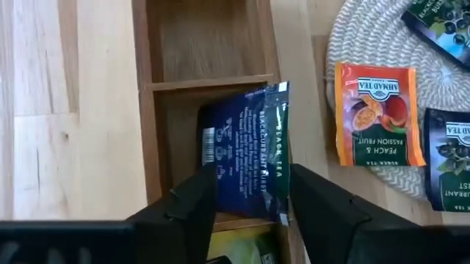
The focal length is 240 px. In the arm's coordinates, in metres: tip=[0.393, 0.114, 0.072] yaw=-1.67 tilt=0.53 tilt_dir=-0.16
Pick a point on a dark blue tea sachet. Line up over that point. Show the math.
Dark blue tea sachet: at (246, 155)
Spot straight below the gripper: (256, 175)
Offset right in the image: about -0.004 m
Offset up in the image: about 0.011 m
Image right, in the arm's axes = (cos(yaw), sin(yaw)) = (cos(-1.67), sin(-1.67)) = (-0.099, -0.995)
Image up, in the arm's axes = (-sin(yaw), cos(yaw)) = (0.995, -0.099)
Move = offset right * image right + offset up * image up = -0.004 * (-0.099, -0.995) + 0.011 * (0.995, -0.099) = (0.011, 0.003) m
Goal = tip + move = (0.393, 0.114) + (0.011, 0.003) = (0.404, 0.117) m
Distance to move = sqrt(0.011^2 + 0.003^2) = 0.011 m
Lined up before the move (within 0.02 m)? 0.011 < 0.02, so yes
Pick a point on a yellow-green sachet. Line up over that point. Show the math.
Yellow-green sachet: at (239, 250)
Spot straight below the gripper: (256, 175)
Offset right in the image: about -0.008 m
Offset up in the image: about -0.037 m
Image right, in the arm's axes = (cos(yaw), sin(yaw)) = (cos(-1.67), sin(-1.67)) = (-0.099, -0.995)
Image up, in the arm's axes = (-sin(yaw), cos(yaw)) = (0.995, -0.099)
Move = offset right * image right + offset up * image up = -0.008 * (-0.099, -0.995) + (-0.037) * (0.995, -0.099) = (-0.036, 0.012) m
Goal = tip + move = (0.393, 0.114) + (-0.036, 0.012) = (0.357, 0.126) m
Distance to move = sqrt((-0.036)^2 + 0.012^2) = 0.038 m
Lined up before the move (within 0.02 m)? 0.038 >= 0.02, so no
